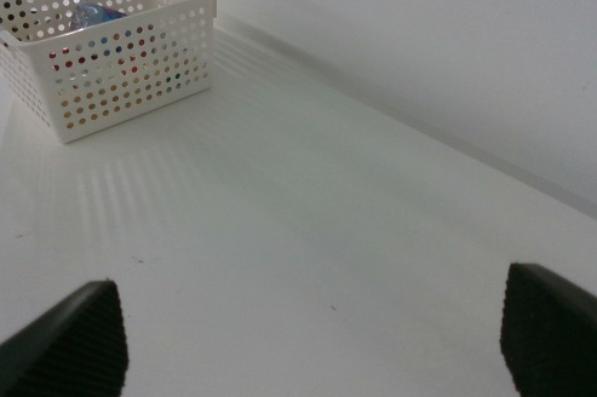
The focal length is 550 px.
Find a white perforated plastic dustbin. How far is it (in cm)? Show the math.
Pixel: (93, 75)
Opposite edges: (3, 72), (212, 23)
Apparent span = sqrt((212 - 3)^2 + (72 - 23)^2) = 215 px
True span: about 26.5 cm
Depth = focal length * true span / apparent span = 550 * 26.5 / 215 = 67.8 cm
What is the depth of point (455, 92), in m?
0.719
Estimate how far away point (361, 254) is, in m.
0.539
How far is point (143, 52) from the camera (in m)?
0.685
